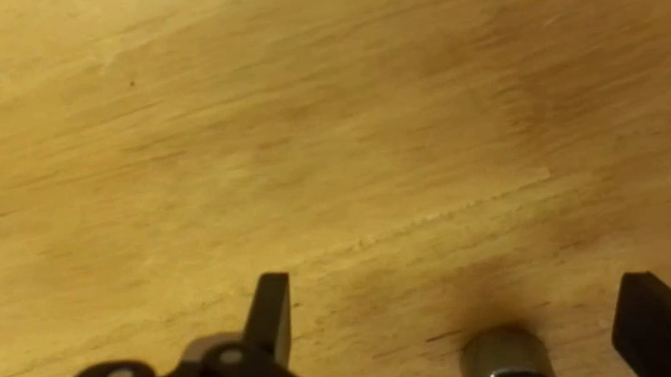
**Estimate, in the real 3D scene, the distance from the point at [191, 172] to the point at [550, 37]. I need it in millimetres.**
Around 109 mm, point to point.

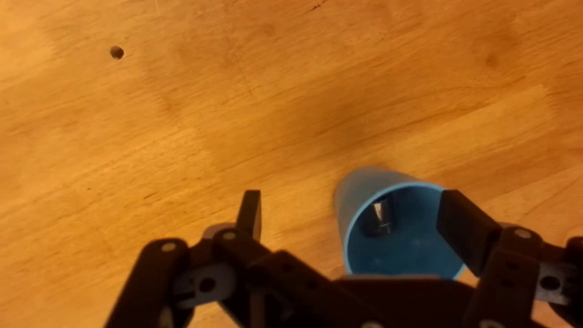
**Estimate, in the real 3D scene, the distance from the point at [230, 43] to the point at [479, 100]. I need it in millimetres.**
Around 195 mm, point to point.

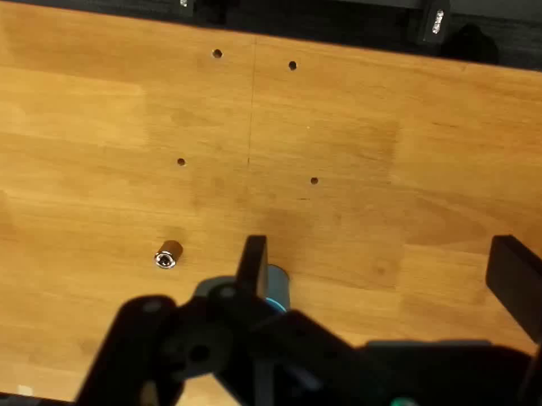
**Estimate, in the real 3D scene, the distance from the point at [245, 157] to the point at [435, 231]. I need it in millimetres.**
Around 244 mm, point to point.

